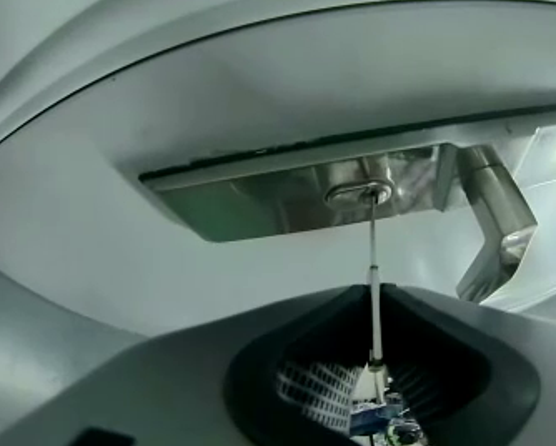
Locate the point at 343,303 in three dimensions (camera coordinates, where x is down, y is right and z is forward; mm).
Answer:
(30, 23, 92)

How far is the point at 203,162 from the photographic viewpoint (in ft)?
0.464

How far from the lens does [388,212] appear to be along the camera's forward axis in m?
0.147

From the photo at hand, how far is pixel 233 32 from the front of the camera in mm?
79

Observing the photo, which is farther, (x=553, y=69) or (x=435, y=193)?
(x=435, y=193)

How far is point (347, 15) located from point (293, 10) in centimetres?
1.9

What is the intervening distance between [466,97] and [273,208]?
0.123 m

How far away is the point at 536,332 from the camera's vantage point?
0.042 meters

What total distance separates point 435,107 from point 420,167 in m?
0.033

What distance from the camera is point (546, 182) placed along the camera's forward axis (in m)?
0.112

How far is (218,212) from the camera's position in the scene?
16.2 cm

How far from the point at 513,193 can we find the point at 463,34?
0.278 ft

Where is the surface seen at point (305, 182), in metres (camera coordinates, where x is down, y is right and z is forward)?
(-0.021, 0.014, 0.131)

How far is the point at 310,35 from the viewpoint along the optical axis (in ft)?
0.248

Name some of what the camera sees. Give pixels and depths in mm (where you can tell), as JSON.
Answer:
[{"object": "lock plate", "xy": [248, 200], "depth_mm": 149}, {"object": "key", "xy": [375, 277]}]

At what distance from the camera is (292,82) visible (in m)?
0.094

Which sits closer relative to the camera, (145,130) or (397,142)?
(397,142)
